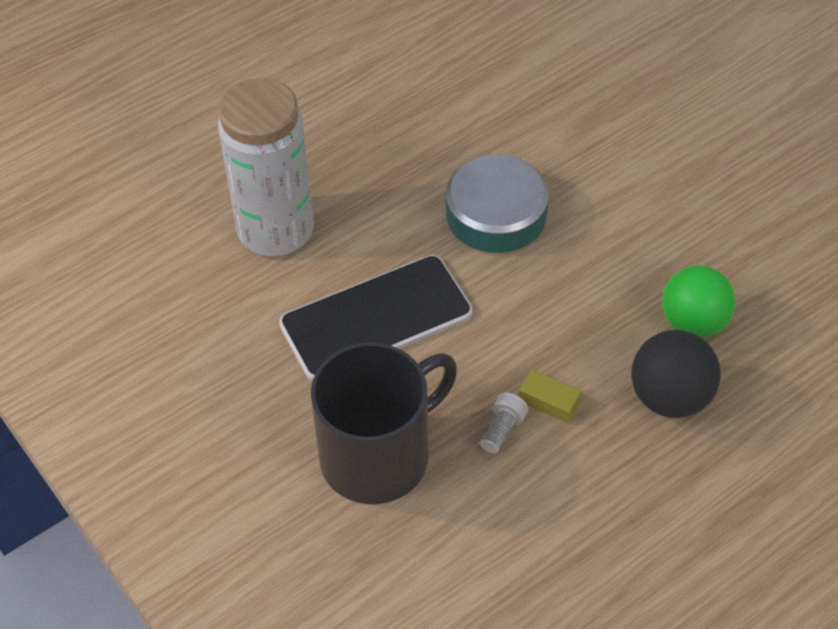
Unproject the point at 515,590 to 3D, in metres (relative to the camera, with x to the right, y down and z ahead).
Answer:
(0.069, 0.196, 1.079)

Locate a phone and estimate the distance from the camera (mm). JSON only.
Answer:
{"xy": [378, 313], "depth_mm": 1212}

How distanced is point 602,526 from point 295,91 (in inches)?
19.87

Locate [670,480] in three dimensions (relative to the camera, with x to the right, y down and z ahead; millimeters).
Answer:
(187, 124, 1129)

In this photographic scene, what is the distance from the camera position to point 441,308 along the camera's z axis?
3.983ft

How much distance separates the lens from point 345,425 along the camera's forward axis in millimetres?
1157

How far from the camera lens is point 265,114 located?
1146 mm

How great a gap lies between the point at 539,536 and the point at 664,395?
139 millimetres

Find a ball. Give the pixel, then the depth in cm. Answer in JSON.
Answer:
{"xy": [676, 374], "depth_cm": 111.2}

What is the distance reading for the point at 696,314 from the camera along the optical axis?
116.4 cm

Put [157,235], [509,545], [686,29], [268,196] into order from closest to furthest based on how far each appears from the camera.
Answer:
1. [509,545]
2. [268,196]
3. [157,235]
4. [686,29]

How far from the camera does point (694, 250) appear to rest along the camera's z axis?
1.256 m

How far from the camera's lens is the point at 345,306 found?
3.993 feet

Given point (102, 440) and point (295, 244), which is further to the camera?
point (295, 244)

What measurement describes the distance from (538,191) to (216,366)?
299 mm

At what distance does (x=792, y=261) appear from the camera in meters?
1.247

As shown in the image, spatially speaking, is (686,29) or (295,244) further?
(686,29)

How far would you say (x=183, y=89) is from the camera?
1.371m

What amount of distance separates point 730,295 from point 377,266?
28.7 cm
